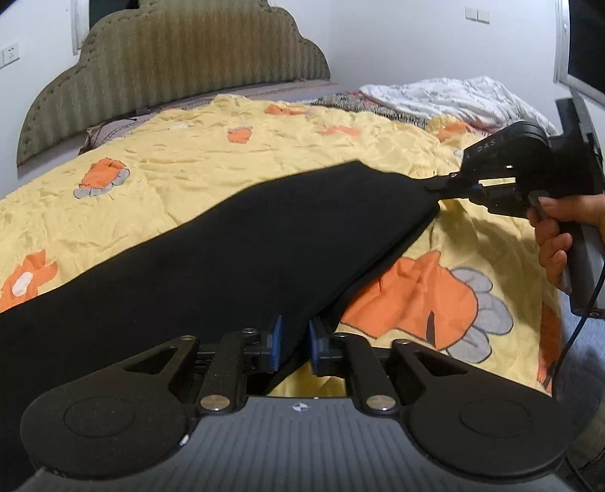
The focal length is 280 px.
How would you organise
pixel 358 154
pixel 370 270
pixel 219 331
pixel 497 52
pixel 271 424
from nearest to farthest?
pixel 271 424, pixel 219 331, pixel 370 270, pixel 358 154, pixel 497 52

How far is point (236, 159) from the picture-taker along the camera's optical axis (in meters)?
0.37

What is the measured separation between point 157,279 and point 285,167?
0.22 meters

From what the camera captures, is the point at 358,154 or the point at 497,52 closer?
the point at 358,154

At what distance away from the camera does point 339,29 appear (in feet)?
5.39

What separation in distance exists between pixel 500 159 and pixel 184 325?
22.9 cm

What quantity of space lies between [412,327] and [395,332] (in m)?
0.01

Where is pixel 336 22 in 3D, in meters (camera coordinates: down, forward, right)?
(-1.655, 1.618, 0.257)

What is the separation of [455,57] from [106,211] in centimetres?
195.7

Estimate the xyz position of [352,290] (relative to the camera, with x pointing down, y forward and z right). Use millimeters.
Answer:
(26, 164, 30)

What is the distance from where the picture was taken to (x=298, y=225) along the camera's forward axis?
21.3cm

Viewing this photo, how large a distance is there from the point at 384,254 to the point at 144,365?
0.17 meters

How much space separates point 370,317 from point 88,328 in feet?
0.56

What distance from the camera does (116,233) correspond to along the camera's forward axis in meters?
0.23

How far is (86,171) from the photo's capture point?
15.36 inches

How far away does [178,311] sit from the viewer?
0.15m

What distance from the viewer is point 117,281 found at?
6.37 inches

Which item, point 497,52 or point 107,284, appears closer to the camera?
point 107,284

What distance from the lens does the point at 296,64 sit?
5.437 feet

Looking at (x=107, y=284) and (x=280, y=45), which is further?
(x=280, y=45)

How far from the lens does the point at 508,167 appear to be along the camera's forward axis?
0.16 metres

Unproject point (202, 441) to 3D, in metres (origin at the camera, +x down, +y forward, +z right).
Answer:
(0.040, 0.046, -0.021)

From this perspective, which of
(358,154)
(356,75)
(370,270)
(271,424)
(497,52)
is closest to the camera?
(271,424)
